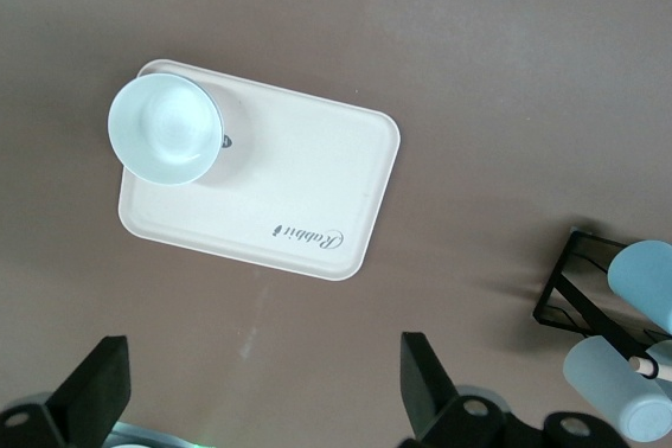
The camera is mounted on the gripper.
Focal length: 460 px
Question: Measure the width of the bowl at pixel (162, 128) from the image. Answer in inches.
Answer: Probably around 4.7in.

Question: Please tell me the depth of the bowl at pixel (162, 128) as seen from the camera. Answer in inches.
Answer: 20.4in or so.

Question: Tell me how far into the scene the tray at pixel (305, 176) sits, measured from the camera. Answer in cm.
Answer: The camera is 55.3cm from the tray at pixel (305, 176).

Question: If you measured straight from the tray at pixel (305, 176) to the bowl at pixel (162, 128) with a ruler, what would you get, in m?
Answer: Best guess: 0.173m.

